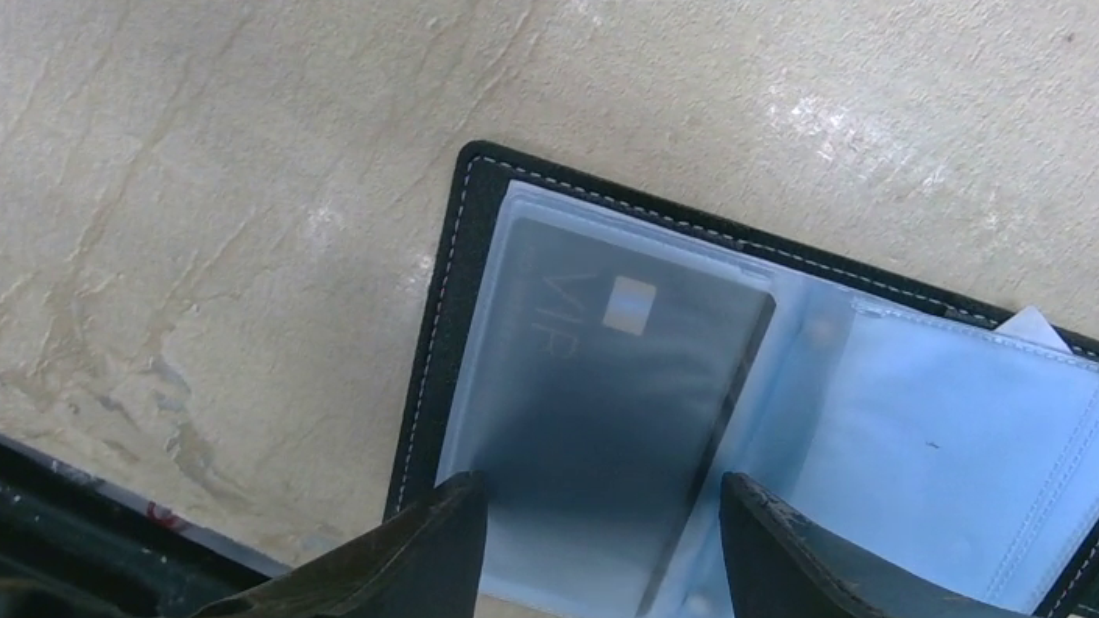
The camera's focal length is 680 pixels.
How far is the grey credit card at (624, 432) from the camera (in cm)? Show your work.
Real size ≈ 5.3 cm
Opposite edges: (475, 388), (711, 459)
Apparent size = √((711 − 475)² + (459 − 388)²) = 246 px
Distance = focal length × real size ÷ apparent size = 680 × 5.3 ÷ 246 = 14.7 cm
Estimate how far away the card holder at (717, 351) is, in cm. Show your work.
Real size ≈ 15.3 cm
Opposite edges: (421, 346), (1090, 563)
Apparent size = √((1090 − 421)² + (563 − 346)²) = 703 px
Distance = focal length × real size ÷ apparent size = 680 × 15.3 ÷ 703 = 14.8 cm
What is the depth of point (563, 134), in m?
0.133
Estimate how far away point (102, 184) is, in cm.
14.5
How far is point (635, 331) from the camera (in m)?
0.137
